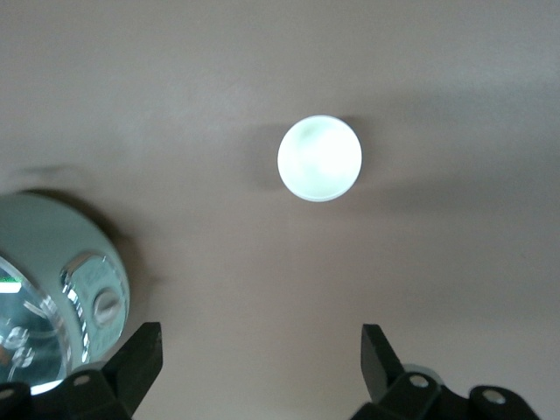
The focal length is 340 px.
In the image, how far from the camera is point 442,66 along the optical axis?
35.6 cm

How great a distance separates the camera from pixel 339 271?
430 mm

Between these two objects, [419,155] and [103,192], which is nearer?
[419,155]

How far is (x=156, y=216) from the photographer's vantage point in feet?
1.404

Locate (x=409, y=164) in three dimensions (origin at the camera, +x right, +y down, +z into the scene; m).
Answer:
(0.144, -0.056, 0.387)

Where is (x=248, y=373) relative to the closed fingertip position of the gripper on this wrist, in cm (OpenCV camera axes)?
(-4.0, 16.7, 32.1)

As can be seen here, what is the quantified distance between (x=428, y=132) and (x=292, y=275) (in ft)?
0.766

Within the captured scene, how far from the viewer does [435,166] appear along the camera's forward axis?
385 millimetres

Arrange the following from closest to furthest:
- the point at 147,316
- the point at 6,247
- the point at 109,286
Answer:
the point at 6,247 < the point at 109,286 < the point at 147,316

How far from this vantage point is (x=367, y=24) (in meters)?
0.350

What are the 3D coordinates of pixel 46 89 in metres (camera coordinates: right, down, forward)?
(-0.276, -0.145, 0.394)

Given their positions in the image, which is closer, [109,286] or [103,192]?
[109,286]

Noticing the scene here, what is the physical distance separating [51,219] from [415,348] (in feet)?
1.561

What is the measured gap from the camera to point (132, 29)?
14.51 inches

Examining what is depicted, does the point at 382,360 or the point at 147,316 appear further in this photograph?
the point at 147,316

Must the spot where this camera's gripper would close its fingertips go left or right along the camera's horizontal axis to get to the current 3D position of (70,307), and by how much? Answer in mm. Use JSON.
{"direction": "left", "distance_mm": 201}

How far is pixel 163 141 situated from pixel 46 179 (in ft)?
0.539

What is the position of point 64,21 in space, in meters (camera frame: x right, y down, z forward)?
(-0.241, -0.213, 0.372)

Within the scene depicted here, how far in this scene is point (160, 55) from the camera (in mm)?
374

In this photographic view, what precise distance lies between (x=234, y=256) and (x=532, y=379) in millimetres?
431

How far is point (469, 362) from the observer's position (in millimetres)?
452

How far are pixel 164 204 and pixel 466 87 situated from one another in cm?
37.1

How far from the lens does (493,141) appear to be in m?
0.372

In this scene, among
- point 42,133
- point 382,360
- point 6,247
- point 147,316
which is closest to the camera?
point 382,360

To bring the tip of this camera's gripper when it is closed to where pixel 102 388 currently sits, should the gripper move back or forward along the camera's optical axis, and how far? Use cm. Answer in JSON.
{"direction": "back", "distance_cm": 6.3}

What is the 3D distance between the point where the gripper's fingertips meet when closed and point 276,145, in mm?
268

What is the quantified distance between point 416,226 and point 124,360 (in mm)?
362
